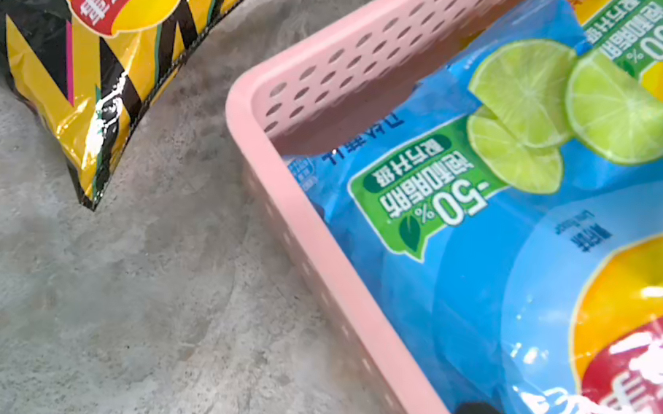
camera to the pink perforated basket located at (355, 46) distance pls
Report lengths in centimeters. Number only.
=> 21.9
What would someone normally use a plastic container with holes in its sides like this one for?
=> Storing and organizing small items
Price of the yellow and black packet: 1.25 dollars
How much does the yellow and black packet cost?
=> The yellow and black packet costs 1.25 dollars.
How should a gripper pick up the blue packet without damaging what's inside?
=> Gently, without squeezing hard
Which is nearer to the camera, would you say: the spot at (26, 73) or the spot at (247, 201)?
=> spot at (26, 73)
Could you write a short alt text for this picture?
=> Shiny snack-style packets lie in and beside a pink plastic basket on a mottled grey surface.
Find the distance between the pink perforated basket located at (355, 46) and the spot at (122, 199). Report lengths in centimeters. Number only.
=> 13.2
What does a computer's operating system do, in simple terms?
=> Manages hardware and runs programs
